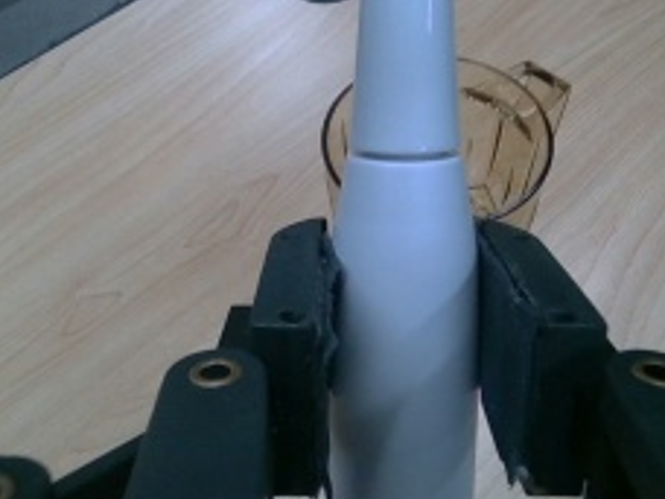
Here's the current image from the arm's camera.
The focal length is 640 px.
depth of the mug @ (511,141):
9.4 inches
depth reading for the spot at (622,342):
10.7 inches
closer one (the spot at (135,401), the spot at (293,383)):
the spot at (293,383)
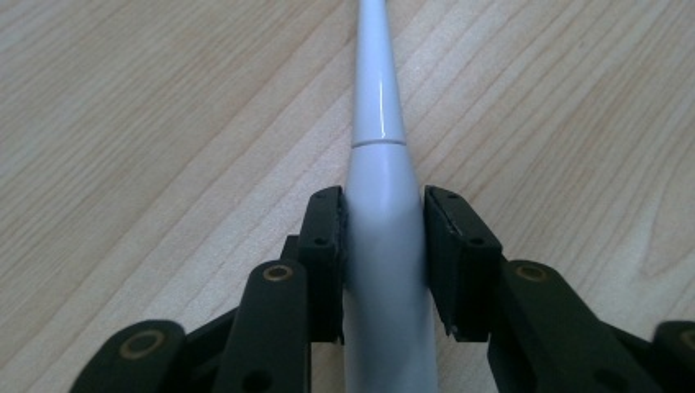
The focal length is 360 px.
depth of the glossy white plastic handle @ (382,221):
3.4 inches
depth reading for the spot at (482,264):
2.9 inches
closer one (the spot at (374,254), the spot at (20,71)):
the spot at (374,254)
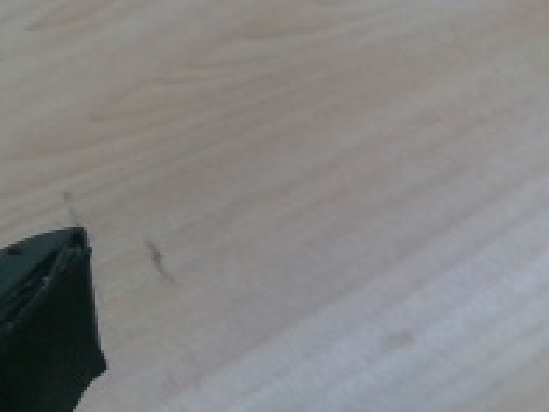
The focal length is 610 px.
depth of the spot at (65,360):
3.3 inches
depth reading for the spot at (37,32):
9.8 inches
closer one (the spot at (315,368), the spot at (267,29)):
the spot at (315,368)
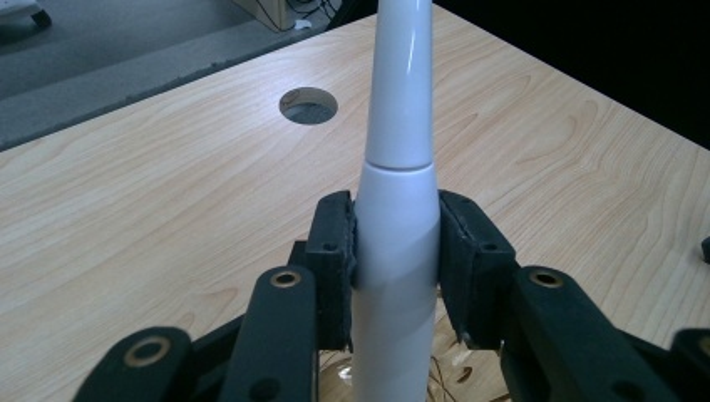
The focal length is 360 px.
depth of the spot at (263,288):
2.7 inches
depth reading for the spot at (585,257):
9.5 inches
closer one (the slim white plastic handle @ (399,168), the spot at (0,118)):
the slim white plastic handle @ (399,168)
